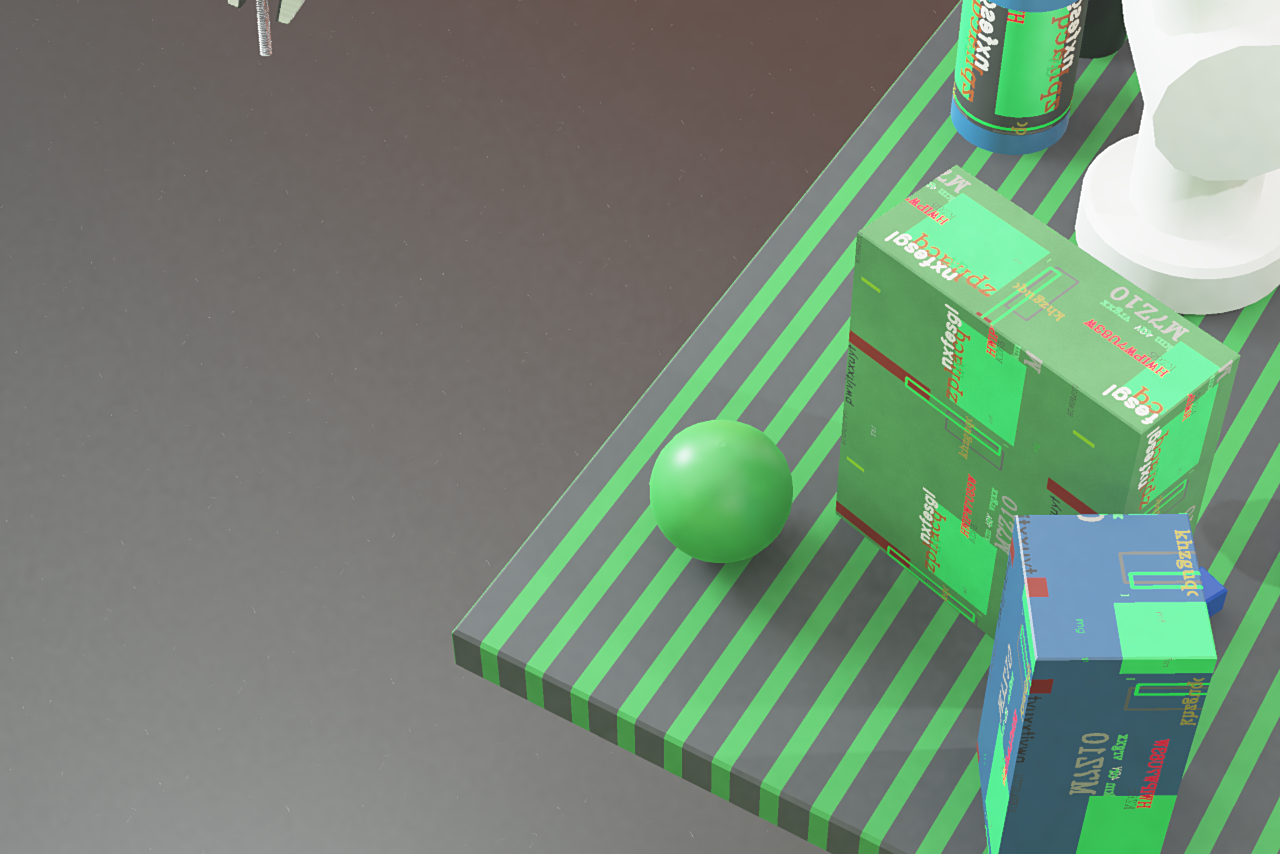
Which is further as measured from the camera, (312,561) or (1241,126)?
(312,561)

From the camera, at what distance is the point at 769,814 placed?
43.19 inches

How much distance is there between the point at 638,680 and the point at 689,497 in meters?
0.091

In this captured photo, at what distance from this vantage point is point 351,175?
8.867ft

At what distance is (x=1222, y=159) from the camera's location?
1.199 metres

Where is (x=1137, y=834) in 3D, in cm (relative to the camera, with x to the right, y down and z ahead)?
(21.4, 17.6, 101.4)

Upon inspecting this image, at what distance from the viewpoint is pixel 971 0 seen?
1304 mm

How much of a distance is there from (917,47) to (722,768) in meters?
1.875

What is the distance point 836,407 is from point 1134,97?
1.010 feet

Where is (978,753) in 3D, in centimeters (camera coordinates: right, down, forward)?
(15.6, 15.1, 108.7)

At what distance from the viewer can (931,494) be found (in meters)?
1.107

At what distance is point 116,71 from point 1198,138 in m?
1.898

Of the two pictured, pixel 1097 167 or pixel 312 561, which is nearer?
pixel 1097 167

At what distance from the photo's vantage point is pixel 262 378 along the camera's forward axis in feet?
8.192

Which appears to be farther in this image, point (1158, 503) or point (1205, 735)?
point (1205, 735)

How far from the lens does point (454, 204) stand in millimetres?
2669

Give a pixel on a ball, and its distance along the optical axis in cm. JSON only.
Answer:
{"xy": [721, 491], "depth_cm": 111.7}

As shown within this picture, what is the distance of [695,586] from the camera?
115.8cm
